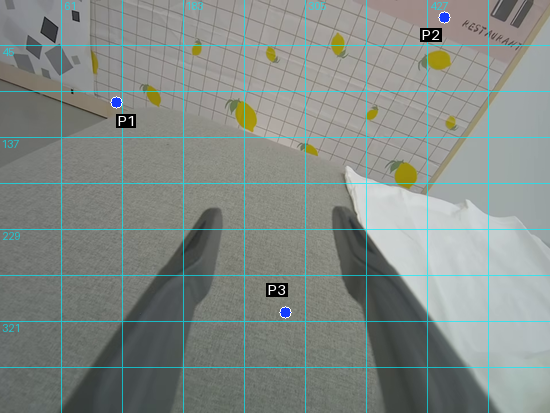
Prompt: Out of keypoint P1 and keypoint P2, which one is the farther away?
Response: Keypoint P1

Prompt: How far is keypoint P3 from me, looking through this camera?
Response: 21.3 cm

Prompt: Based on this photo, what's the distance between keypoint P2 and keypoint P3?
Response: 88.8 cm

